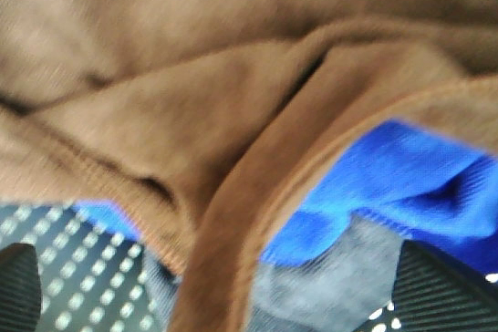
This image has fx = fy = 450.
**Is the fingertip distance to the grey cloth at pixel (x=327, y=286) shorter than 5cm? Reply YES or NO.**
NO

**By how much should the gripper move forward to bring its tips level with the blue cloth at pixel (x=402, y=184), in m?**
0.040m

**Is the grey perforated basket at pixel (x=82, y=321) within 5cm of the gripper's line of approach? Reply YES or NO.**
NO

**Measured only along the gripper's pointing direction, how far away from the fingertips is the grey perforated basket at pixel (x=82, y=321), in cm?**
5.2cm

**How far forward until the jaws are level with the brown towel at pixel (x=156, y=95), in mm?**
66mm

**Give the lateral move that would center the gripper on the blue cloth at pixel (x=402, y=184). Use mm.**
65mm right

